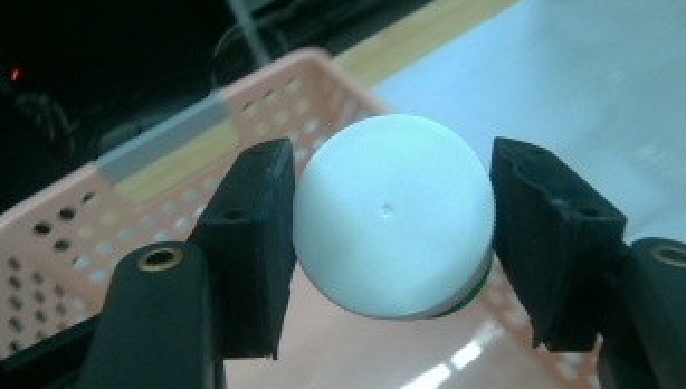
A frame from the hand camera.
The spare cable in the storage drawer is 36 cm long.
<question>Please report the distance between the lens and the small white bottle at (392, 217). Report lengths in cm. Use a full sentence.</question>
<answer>The small white bottle at (392, 217) sits 9.1 cm from the camera.</answer>
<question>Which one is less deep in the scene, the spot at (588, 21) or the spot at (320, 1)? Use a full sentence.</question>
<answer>The spot at (588, 21) and the spot at (320, 1) differ in depth, and the closer of them is the spot at (588, 21).</answer>
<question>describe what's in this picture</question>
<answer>A black two-jaw gripper has a round white-capped object between its jaws, above a pink perforated basket.</answer>
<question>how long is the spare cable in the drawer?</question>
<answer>The spare cable is 36 cm long.</answer>
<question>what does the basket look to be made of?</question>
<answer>pink plastic</answer>
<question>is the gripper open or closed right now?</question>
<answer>partly open, closed around an object</answer>
